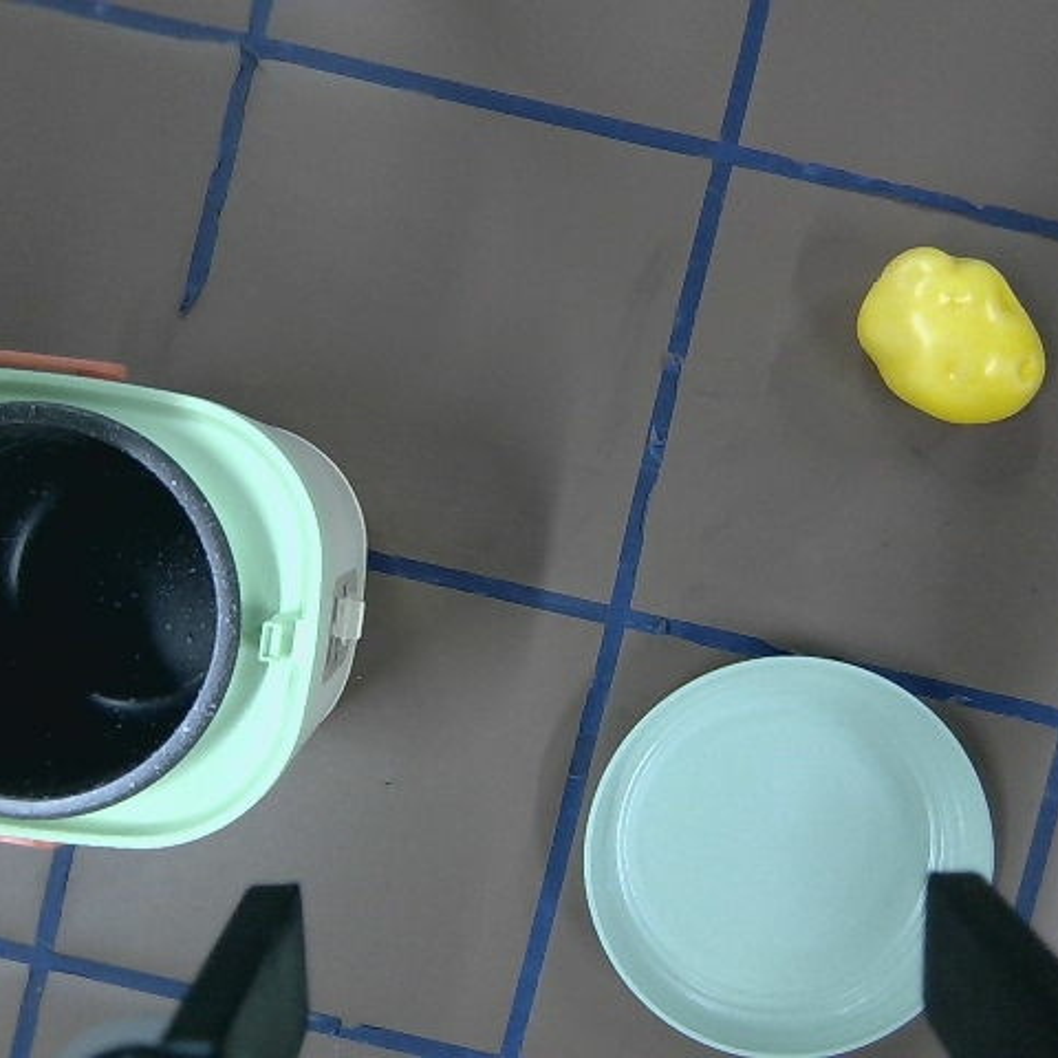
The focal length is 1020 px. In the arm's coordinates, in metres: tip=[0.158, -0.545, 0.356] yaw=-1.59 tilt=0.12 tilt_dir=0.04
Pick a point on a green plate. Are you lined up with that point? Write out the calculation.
Green plate: at (779, 810)
Going straight down, the gripper lands at: (564, 663)
Gap right in the image ≈ 0.108 m
Gap up in the image ≈ -0.076 m
Image right, in the arm's axes = (cos(yaw), sin(yaw)) = (cos(-1.59), sin(-1.59)) = (-0.019, -1.000)
Image up, in the arm's axes = (-sin(yaw), cos(yaw)) = (1.000, -0.019)
Move = gap right · image right + gap up · image up = 0.108 · (-0.019, -1.000) + (-0.076) · (1.000, -0.019) = (-0.078, -0.107) m
Target = tip + move = (0.158, -0.545) + (-0.078, -0.107) = (0.080, -0.652) m
Length of the move = √((-0.078)² + (-0.107)²) = 0.132 m
Lined up (within 0.02 m)? 0.132 ≥ 0.02, so no
